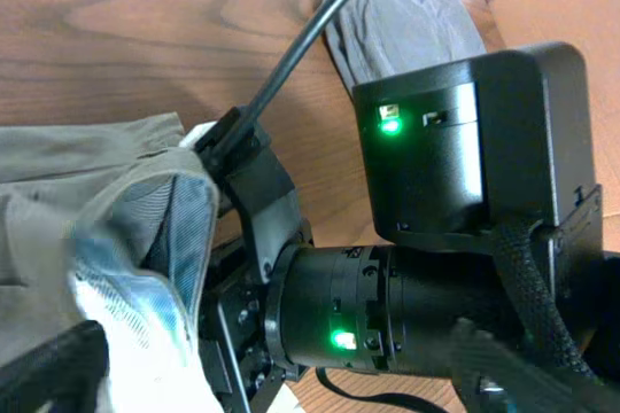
Gripper-view vertical move to the cloth located at (390, 36): up
the cloth located at (390, 36) range from camera: 41.3 centimeters
sideways alignment to the cloth located at (390, 36): right: 12.2 centimeters
